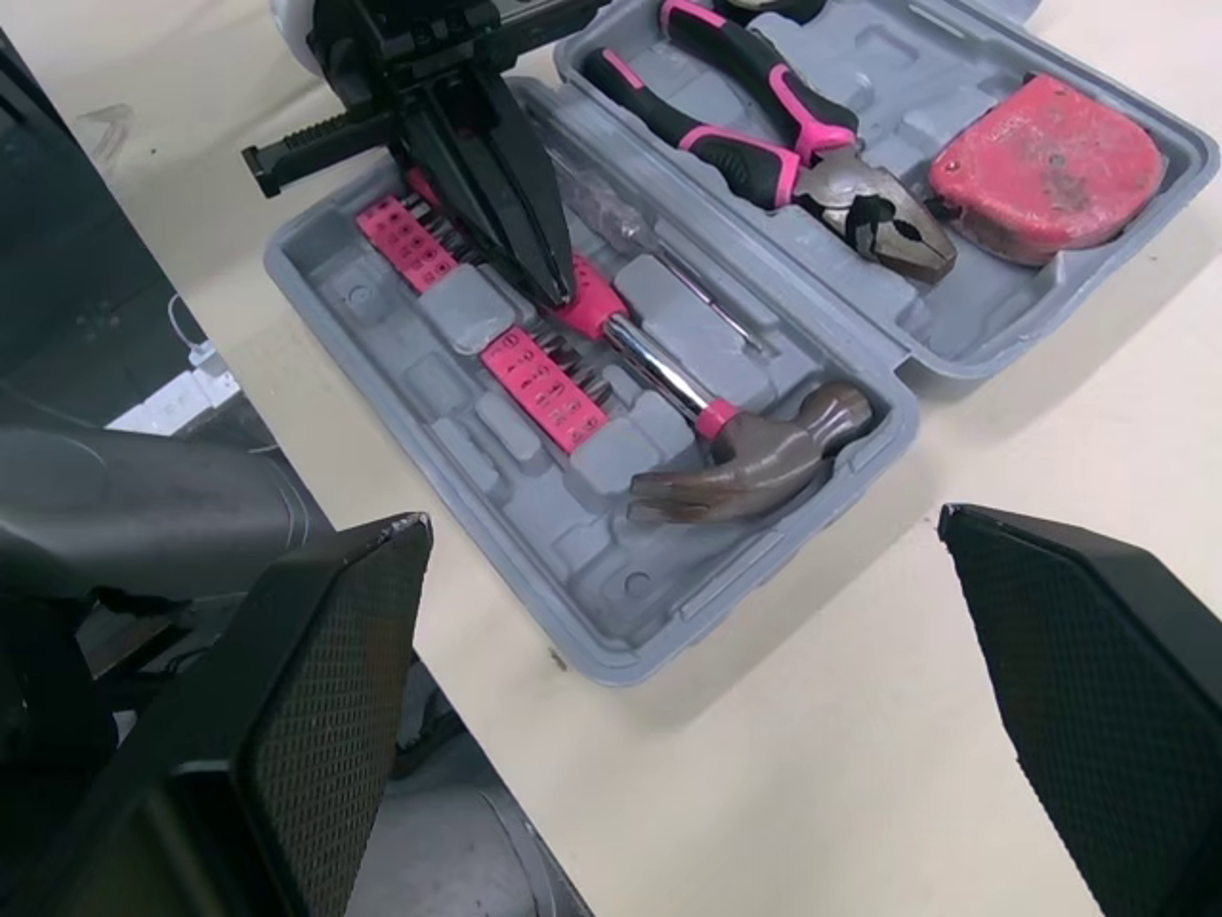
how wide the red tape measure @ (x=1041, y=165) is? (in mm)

59 mm.

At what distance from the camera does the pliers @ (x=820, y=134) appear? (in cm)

24.8 cm.

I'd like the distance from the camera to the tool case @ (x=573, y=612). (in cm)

20.6 cm.

